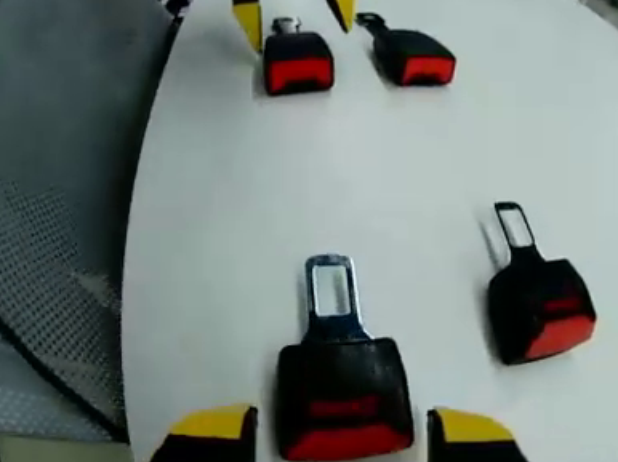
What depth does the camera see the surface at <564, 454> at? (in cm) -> 10.7
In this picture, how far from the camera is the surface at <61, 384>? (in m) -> 0.110
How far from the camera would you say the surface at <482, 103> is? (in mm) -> 243
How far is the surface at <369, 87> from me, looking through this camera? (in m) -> 0.246
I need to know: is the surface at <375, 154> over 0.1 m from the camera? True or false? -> True.
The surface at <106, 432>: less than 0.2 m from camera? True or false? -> True.
